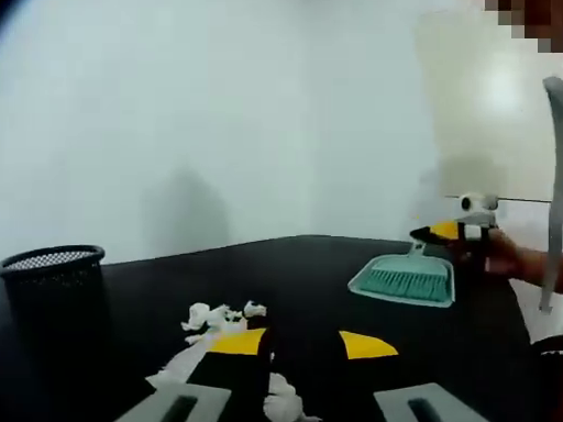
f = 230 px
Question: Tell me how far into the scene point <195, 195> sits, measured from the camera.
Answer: Its depth is about 641 millimetres.

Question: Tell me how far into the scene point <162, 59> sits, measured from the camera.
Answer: Its depth is about 512 millimetres.

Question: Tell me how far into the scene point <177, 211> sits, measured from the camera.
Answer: Its depth is about 606 millimetres.

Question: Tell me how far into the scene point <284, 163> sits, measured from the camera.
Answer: Its depth is about 874 millimetres.

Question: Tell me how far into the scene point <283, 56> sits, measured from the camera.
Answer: Its depth is about 831 millimetres.

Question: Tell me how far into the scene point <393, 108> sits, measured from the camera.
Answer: Its depth is about 686 millimetres.

